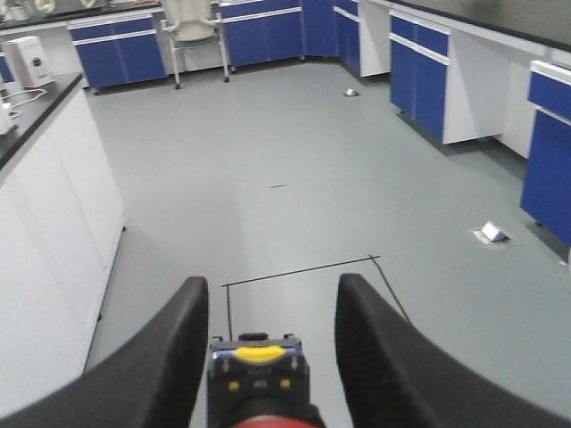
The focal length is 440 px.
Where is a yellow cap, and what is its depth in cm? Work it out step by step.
Position in the image: (254, 354)
Edges: (236, 355), (285, 352)
Size in the image = √((285 − 236)² + (355 − 352)²) = 49 px
True size ≈ 1.7 cm
Depth = focal length × true size / size in the image = 440 × 1.7 / 49 = 15.3 cm
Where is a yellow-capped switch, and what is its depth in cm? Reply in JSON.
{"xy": [235, 385], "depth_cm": 14.4}
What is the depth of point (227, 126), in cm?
328.4
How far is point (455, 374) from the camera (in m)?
0.07
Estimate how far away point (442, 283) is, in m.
1.59
